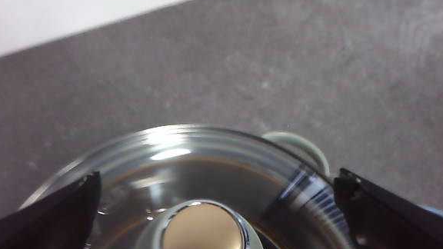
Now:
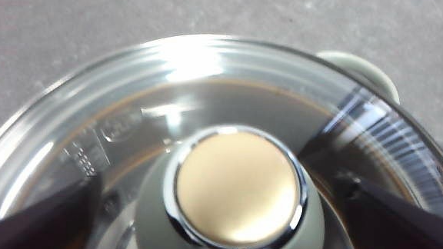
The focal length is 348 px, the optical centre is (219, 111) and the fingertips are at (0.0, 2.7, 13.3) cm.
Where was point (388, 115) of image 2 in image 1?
[325, 188]
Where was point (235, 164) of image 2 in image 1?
[201, 228]
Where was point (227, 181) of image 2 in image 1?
[196, 240]
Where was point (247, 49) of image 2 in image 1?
[212, 135]
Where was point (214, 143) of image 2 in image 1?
[187, 213]
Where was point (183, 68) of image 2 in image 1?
[163, 152]
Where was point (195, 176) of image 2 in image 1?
[175, 237]
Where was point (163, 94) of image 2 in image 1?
[147, 174]
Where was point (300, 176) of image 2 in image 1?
[245, 234]
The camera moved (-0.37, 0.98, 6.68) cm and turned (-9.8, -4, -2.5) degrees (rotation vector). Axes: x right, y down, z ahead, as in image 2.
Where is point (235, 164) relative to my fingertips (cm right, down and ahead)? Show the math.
Match in image 1: (201, 228)
Lens distortion: small
With the camera's turn undone = (201, 228) rotated by (9.8, 4, 2.5) degrees = (222, 164)
Parallax in x = 222 - 235 = -13 px
Pixels from centre = 222 - 219 = 3 px
Depth = (focal length × move right - pixels from centre × move ahead) / parallax = (348 × (-0.37) - 3 × 6.68) / (-13) = (-128.76 - 20.04) / (-13) = -148.8 / (-13) = 11.4 cm
Right of the camera = (x - centre x) × depth / focal length = (235 - 219) × 11.4 / 348 = 0.5 cm
Down from the camera = (y - centre y) × depth / focal length = (164 - 111) × 11.4 / 348 = 1.7 cm
Offset = (right, down, depth) - fingertips = (0.5, 1.7, 11.4) - (0.0, 2.7, 13.3) = (0.5, -1.0, -1.9) cm
Would closing now pinch that exact spot? maybe
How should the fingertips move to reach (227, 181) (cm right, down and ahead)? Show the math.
Match in image 1: (196, 240)
Lens distortion: small
With the camera's turn undone = (196, 240) rotated by (9.8, 4, 2.5) degrees = (217, 175)
Parallax in x = 217 - 227 = -10 px
Pixels from centre = 217 - 219 = -2 px
Depth = (focal length × move right - pixels from centre × move ahead) / parallax = (348 × (-0.37) - (-2) × 6.68) / (-10) = (-128.76 - (-13.36)) / (-10) = -115.4 / (-10) = 11.5 cm
Right of the camera = (x - centre x) × depth / focal length = (227 - 219) × 11.5 / 348 = 0.3 cm
Down from the camera = (y - centre y) × depth / focal length = (181 - 111) × 11.5 / 348 = 2.3 cm
Offset = (right, down, depth) - fingertips = (0.3, 2.3, 11.5) - (0.0, 2.7, 13.3) = (0.3, -0.4, -1.8) cm
Would closing now pinch that exact spot? yes
